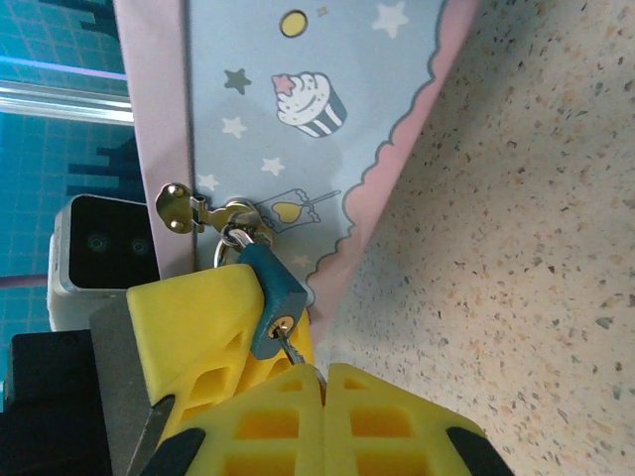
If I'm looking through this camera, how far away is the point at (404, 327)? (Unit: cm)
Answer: 19.9 cm
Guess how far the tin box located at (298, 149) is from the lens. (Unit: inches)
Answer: 4.0 in
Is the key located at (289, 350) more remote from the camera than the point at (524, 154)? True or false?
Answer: False
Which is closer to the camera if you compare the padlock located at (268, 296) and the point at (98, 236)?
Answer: The padlock located at (268, 296)
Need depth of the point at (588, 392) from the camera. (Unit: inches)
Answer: 4.3 in
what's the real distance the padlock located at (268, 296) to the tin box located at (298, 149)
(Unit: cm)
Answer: 4.0 cm
